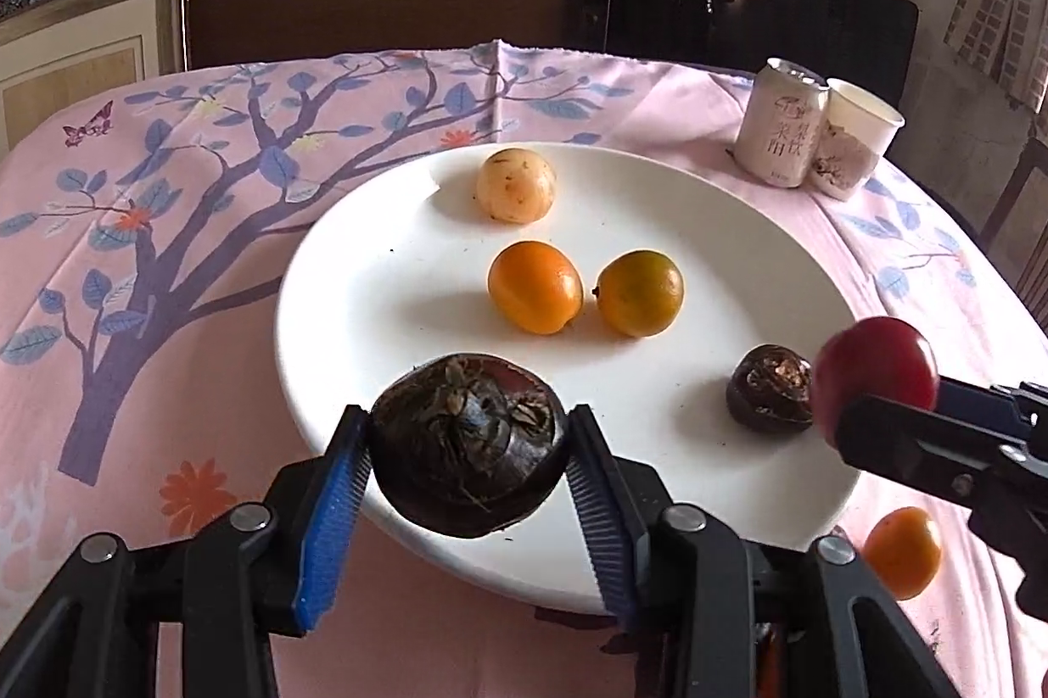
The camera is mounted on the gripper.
Suppose a light puff of air blows the red fruit at column 885, row 359 slightly toward the camera's left. Do the red fruit at column 885, row 359 and the dark wrinkled fruit at column 470, row 431 end up further apart or closer together?
closer together
Would a hand coming straight in from the left edge of the frame pass the pale yellow fruit at column 517, row 182's horizontal position before reaching the red fruit at column 885, row 359's?
yes
Ranked by vertical place in the image, with rank 1 nearest the top edge, which of the pale yellow fruit at column 517, row 182 or the red fruit at column 885, row 359 has the lower-numbered rank?
the pale yellow fruit
